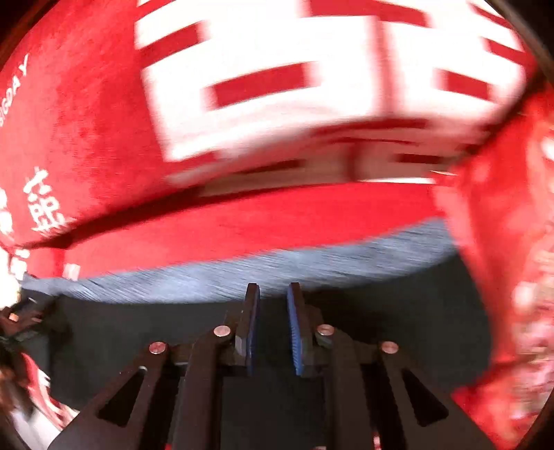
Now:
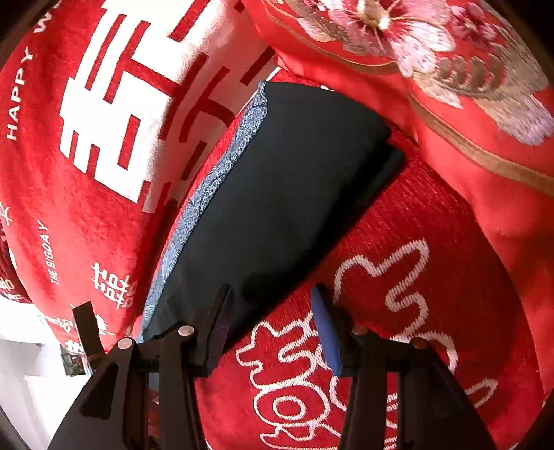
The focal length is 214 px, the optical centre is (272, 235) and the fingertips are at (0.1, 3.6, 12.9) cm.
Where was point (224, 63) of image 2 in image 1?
[418, 141]
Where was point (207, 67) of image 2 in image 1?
[411, 132]
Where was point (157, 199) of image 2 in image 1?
[201, 180]
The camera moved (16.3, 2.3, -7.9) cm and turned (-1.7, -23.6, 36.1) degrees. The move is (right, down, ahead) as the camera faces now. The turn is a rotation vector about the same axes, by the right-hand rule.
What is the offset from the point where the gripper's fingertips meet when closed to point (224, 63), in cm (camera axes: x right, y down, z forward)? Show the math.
Same point in image 1: (418, 141)
Lens distortion: too large to triangulate
Depth: about 18.9 cm
Right of the camera: about -5.8 cm
Down from the camera: about -20.6 cm
From the fingertips = (right, down, depth) - fingertips = (-5.8, -20.6, 18.9) - (0.1, 3.6, 12.9) = (-5.9, -24.2, 6.0) cm
Would closing now pinch that exact spot? no
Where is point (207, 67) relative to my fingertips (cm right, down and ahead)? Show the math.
Same point in image 1: (411, 132)
Lens distortion: too large to triangulate
Depth: about 18.2 cm
Right of the camera: about -7.5 cm
Down from the camera: about -19.6 cm
From the fingertips = (right, down, depth) - fingertips = (-7.5, -19.6, 18.2) - (0.1, 3.6, 12.9) = (-7.6, -23.2, 5.3) cm
Would closing now pinch that exact spot? no
